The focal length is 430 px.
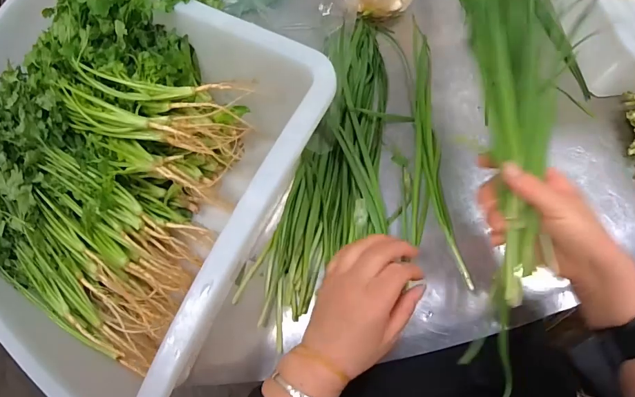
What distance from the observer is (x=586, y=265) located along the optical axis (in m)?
0.286

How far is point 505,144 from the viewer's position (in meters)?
0.323

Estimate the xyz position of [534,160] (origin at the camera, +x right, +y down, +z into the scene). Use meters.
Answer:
(0.179, -0.028, 0.319)

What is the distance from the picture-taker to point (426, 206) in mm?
452

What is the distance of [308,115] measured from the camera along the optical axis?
33.5 centimetres

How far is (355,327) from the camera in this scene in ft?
1.130

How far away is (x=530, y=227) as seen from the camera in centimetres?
32.0

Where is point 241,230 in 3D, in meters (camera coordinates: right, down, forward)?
(-0.055, 0.024, 0.305)

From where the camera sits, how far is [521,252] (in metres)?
0.323

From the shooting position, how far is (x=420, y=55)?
516 mm

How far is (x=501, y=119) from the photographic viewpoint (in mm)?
321

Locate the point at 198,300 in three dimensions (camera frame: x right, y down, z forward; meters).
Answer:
(-0.087, 0.075, 0.294)
